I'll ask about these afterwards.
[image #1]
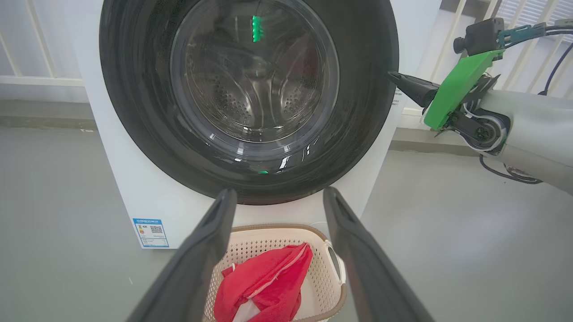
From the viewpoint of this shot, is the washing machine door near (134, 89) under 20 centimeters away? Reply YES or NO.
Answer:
NO.
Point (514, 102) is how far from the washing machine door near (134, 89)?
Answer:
Approximately 53.2 centimeters.
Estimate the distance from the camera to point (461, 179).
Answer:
Approximately 121.7 centimeters.
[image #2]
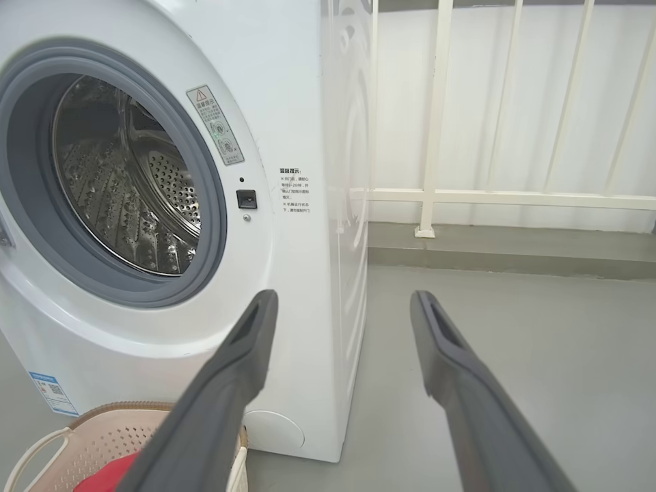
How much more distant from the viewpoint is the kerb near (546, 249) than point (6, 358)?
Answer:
Approximately 32.6 centimeters.
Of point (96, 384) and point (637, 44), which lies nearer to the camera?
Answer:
Point (96, 384).
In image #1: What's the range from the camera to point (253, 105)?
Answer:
Approximately 46.4 centimeters.
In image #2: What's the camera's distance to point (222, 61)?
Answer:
Approximately 32.8 centimeters.
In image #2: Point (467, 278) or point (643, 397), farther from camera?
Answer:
Point (467, 278).
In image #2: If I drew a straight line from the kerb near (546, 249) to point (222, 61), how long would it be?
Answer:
Approximately 124.8 centimeters.
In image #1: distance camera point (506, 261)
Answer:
Approximately 73.8 centimeters.
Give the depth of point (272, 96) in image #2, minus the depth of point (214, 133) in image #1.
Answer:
-14.5 centimeters.
